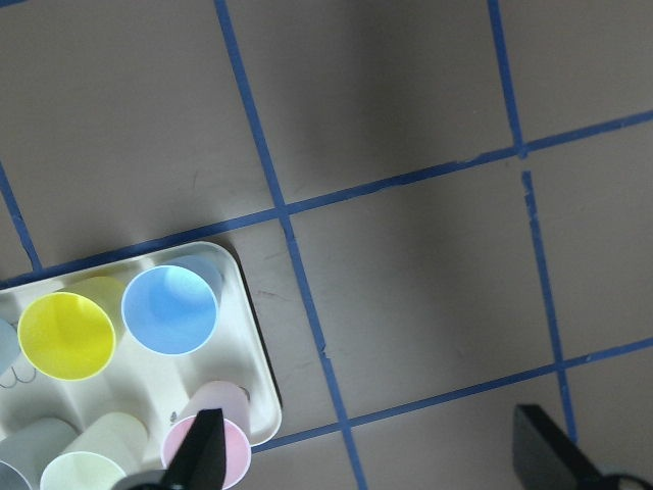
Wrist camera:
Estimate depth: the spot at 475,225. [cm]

Around 47.5 centimetres

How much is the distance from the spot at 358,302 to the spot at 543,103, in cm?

Around 26.4 centimetres

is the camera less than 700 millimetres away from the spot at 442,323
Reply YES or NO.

YES

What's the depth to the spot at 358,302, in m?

Around 0.482 metres

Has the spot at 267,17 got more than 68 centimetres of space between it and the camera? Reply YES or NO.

NO

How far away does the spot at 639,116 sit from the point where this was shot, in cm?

Around 46.5 centimetres

